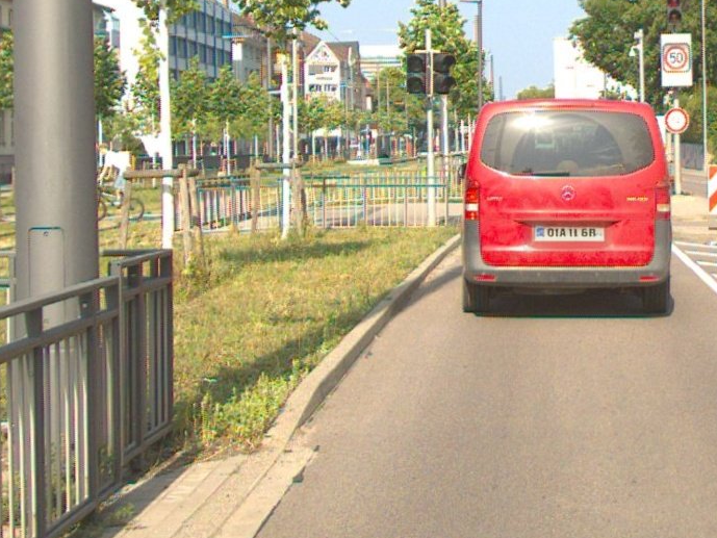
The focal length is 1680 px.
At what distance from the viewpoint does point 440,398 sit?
10.2 meters

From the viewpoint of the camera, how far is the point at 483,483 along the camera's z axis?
7.61 m

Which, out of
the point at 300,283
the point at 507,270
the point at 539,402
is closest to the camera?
the point at 539,402

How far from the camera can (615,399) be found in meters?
10.1

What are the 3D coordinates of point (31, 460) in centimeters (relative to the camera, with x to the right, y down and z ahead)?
(-113, 63, 614)

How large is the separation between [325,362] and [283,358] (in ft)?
0.89

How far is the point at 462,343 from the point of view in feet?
42.0

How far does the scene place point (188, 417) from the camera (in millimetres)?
8730

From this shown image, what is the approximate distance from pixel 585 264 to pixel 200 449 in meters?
6.20

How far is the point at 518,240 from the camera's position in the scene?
14.1 metres

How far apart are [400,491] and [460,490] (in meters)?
0.27

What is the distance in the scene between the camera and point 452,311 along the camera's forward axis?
50.0ft

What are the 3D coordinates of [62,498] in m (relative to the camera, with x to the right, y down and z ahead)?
(-1.15, 0.86, 6.95)

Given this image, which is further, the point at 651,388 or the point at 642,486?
the point at 651,388

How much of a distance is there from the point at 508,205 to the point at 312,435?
5486 millimetres

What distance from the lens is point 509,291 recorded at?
14946 mm

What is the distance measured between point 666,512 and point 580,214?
711 centimetres

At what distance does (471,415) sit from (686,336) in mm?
4256

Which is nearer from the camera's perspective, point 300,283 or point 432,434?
point 432,434

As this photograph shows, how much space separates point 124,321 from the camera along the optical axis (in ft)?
24.0

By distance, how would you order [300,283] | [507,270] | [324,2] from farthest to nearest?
[324,2]
[300,283]
[507,270]

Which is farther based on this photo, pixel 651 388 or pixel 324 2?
pixel 324 2

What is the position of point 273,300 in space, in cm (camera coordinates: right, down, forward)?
(-78, 27, 1579)
